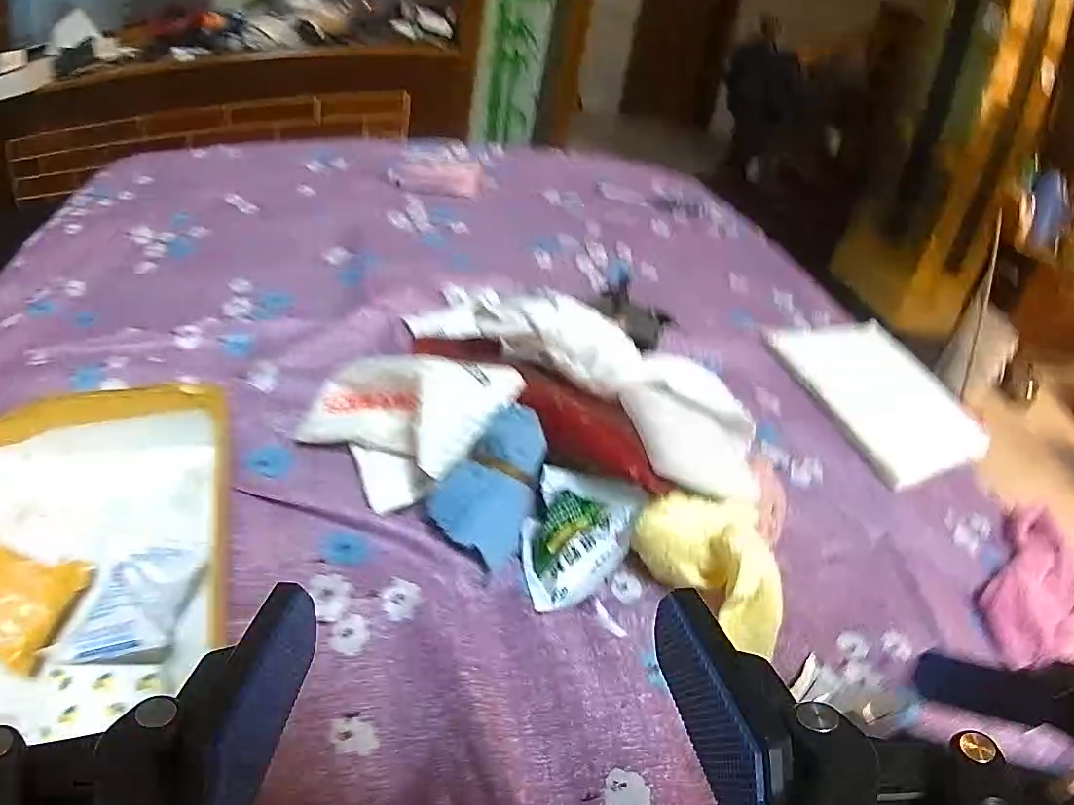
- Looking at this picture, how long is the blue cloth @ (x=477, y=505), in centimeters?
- 6.7 cm.
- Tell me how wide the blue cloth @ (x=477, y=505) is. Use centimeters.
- 4.0 cm.
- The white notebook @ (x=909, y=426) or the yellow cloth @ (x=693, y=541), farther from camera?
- The white notebook.
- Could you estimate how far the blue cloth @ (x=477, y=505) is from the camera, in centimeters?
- 28.0 cm.
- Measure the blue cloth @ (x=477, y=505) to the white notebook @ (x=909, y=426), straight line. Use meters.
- 0.391 m.
